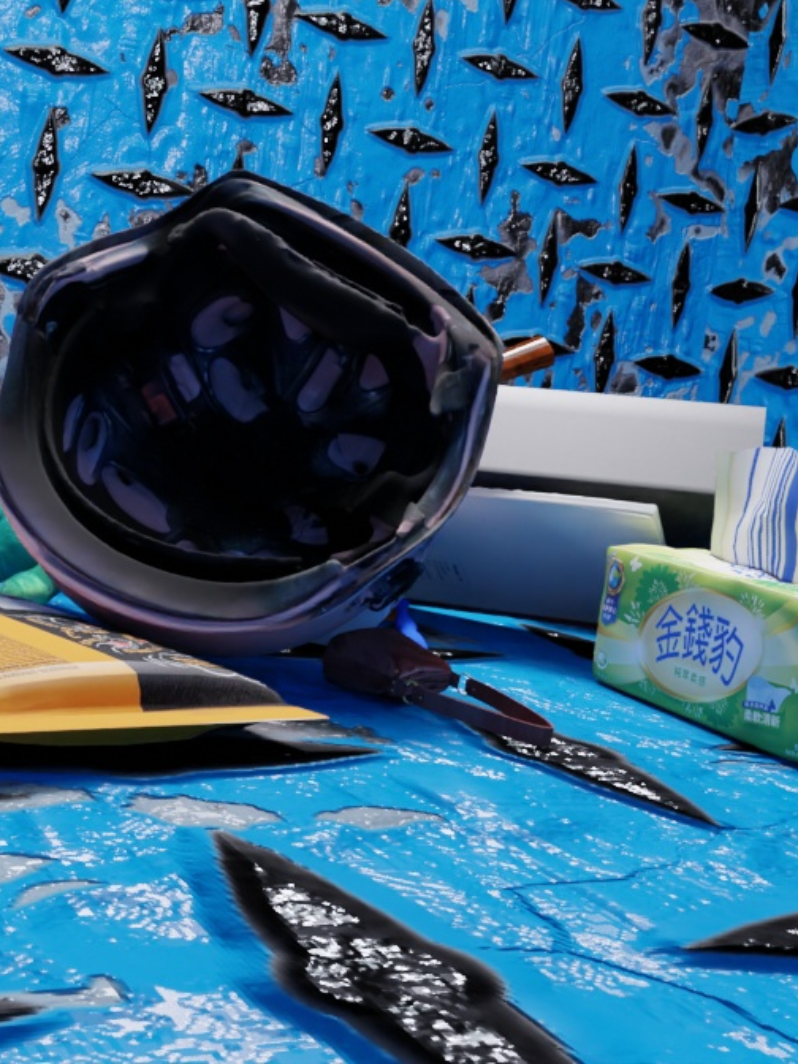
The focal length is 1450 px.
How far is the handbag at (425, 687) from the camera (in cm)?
67.0
